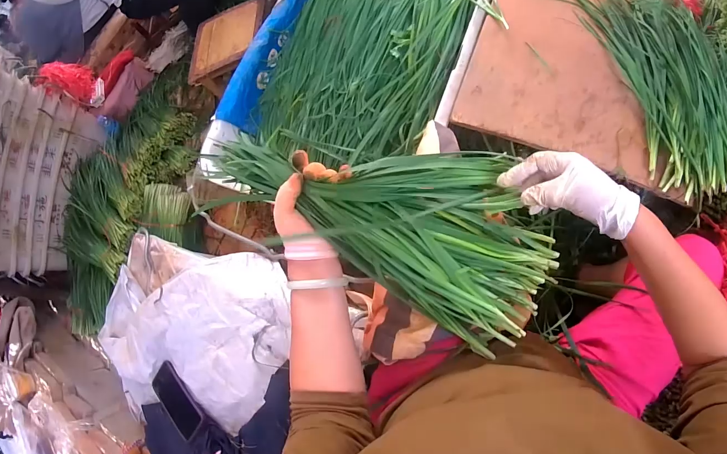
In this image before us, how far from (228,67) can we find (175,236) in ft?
1.558

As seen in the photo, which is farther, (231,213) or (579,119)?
(231,213)

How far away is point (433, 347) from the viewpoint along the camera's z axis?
0.395m

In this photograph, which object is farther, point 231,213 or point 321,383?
point 231,213

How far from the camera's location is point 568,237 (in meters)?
0.640

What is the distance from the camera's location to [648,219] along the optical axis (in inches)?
9.05

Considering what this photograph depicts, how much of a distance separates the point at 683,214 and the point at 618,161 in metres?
0.232

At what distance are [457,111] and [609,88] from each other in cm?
27.4

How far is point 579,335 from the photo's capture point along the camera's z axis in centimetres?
42.8

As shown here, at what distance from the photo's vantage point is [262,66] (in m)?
0.668

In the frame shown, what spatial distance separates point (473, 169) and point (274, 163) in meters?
0.236

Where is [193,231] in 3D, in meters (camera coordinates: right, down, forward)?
(-0.527, 0.012, 0.947)

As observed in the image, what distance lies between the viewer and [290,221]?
38.4 centimetres

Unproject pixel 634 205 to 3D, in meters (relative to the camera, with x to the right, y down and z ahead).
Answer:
(0.246, -0.022, 0.238)

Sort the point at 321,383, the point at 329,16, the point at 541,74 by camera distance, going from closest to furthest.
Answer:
the point at 321,383 < the point at 541,74 < the point at 329,16

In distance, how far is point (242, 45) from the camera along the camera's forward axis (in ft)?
2.527

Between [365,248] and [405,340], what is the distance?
0.125 meters

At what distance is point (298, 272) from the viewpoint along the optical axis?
1.295 feet

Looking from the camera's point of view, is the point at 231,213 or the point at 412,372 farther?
the point at 231,213

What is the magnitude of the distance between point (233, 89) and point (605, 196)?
0.677 m

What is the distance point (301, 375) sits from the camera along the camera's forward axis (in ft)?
1.161

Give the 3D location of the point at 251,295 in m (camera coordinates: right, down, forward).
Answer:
(-0.189, 0.112, 0.536)

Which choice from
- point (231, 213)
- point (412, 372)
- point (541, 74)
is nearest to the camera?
point (412, 372)
